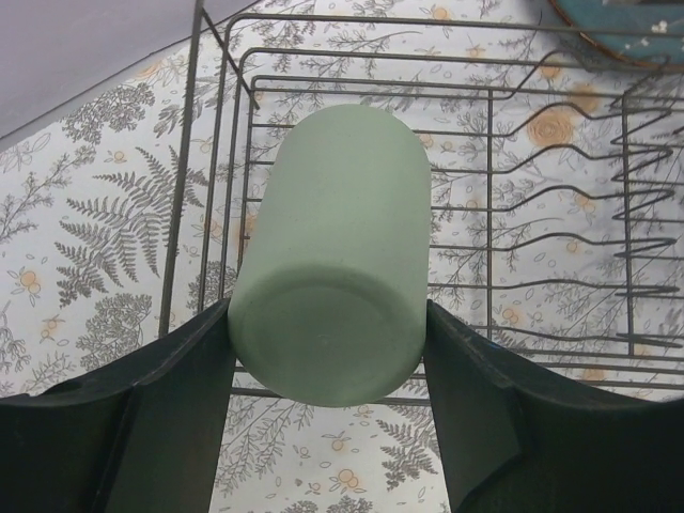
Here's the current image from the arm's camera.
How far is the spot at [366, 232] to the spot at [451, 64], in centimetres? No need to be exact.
Around 30 cm
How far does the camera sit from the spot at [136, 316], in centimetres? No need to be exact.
Around 34 cm
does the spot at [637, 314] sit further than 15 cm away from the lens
Yes
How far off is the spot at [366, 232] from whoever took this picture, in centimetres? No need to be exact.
Around 12 cm
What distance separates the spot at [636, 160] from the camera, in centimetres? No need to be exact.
Around 35 cm
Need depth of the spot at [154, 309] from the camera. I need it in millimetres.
Around 338 mm
